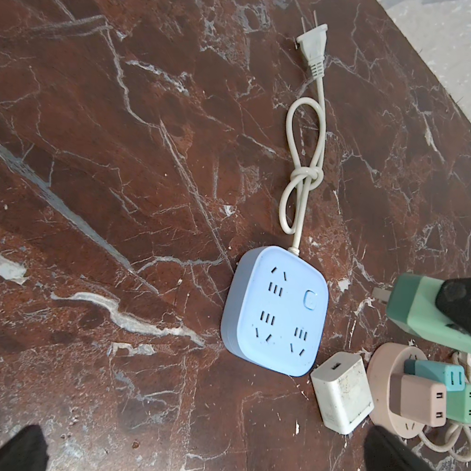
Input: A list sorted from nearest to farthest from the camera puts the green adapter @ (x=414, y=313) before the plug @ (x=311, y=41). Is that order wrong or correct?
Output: Correct.
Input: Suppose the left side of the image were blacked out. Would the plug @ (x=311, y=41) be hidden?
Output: No.
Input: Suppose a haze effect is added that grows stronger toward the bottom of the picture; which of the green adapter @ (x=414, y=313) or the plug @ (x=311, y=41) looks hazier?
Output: The green adapter.
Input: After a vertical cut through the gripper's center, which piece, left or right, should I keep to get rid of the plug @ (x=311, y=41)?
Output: Left.
